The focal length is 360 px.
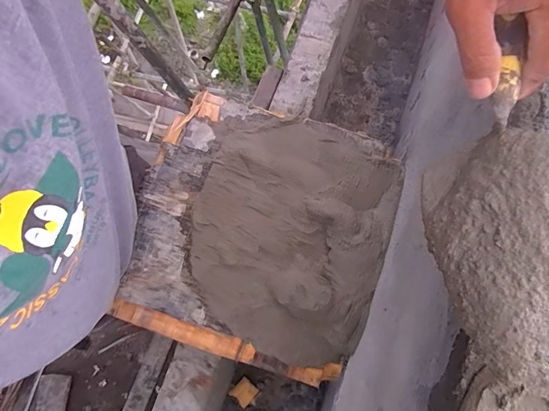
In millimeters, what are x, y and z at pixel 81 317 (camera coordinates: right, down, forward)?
(-222, 130, 433)

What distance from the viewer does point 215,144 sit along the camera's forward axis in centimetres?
75.7

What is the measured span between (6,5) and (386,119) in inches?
39.80

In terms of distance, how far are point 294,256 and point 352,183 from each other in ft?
0.629

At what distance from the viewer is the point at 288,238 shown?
71.9 cm

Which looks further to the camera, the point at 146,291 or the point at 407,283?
the point at 146,291

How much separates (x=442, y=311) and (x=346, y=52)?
3.197 ft

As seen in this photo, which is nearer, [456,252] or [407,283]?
[456,252]

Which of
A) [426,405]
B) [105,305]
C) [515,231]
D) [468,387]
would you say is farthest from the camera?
[105,305]

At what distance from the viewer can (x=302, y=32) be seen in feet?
2.728

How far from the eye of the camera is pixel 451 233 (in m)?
0.267

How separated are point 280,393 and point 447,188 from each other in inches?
32.32

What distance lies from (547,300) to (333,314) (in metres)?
0.484

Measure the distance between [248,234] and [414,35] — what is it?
0.875 metres

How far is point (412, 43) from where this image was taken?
1.122m

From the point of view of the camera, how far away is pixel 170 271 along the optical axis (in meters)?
0.708

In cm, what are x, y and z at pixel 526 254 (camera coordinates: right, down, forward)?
(16.7, 3.2, 23.4)

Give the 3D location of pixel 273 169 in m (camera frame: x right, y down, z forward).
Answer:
(-0.001, -0.072, 0.740)

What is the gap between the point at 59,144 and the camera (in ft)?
0.934

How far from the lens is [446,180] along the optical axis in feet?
0.969

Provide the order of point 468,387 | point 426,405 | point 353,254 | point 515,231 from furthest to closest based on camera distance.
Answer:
1. point 353,254
2. point 426,405
3. point 468,387
4. point 515,231

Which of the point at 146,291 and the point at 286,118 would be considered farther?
the point at 286,118

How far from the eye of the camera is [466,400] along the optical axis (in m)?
0.294
